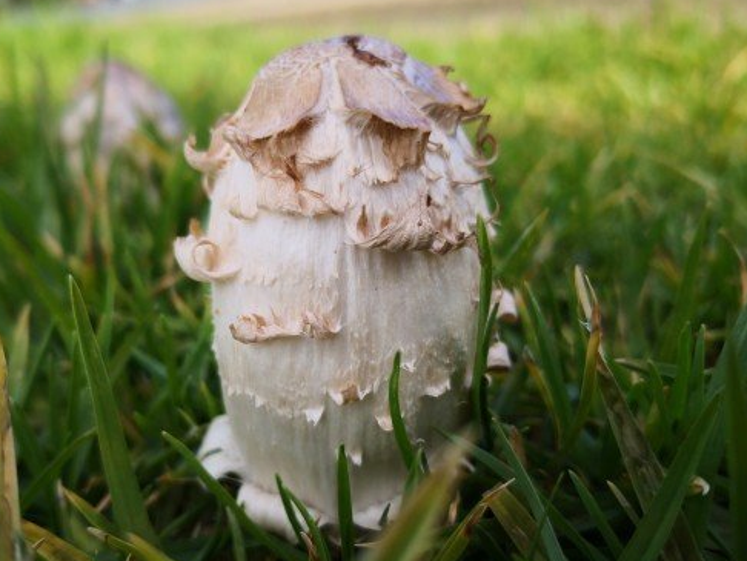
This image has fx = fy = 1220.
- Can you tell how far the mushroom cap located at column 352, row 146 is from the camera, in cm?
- approximately 19.0 cm
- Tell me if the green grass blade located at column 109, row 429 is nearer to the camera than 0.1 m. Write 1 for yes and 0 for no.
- 0
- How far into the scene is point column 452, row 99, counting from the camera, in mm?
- approximately 201 mm
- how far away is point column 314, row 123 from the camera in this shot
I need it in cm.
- approximately 19.1 cm
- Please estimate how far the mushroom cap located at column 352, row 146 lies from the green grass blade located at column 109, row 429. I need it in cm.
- approximately 5.8 cm
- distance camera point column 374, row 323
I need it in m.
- approximately 0.193 m
